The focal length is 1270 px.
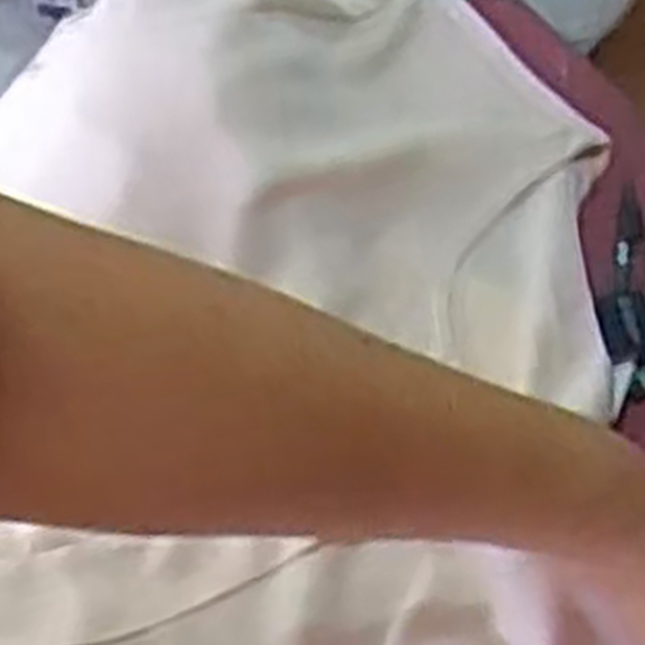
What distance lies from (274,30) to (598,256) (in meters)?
0.176

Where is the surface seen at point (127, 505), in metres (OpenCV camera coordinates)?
(-0.049, 0.046, 0.316)

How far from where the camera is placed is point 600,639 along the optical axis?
47.6cm

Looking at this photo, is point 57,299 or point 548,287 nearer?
point 57,299

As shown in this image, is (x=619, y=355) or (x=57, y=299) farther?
(x=619, y=355)

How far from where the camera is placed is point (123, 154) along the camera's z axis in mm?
550

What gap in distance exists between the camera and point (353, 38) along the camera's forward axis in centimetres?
60.0

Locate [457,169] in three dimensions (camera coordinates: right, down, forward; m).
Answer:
(0.059, -0.066, 0.571)

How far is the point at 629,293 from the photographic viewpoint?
0.542 metres

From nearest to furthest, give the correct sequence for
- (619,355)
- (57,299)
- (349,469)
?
(57,299) → (349,469) → (619,355)

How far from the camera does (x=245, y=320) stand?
323mm

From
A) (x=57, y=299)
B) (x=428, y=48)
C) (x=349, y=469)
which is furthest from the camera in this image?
(x=428, y=48)

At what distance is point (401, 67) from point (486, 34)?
43 millimetres

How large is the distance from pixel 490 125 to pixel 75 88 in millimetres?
184

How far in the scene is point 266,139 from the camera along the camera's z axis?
0.562 m

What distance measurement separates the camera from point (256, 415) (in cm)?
31.6

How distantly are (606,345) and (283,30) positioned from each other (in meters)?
0.202

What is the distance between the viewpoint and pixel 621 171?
1.884 feet

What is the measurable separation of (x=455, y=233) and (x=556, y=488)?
0.695ft

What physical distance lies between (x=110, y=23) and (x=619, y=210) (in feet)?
0.786

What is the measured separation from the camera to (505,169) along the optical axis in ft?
1.874

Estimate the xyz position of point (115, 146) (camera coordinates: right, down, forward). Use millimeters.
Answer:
(-89, -75, 551)

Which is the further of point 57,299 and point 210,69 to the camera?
point 210,69
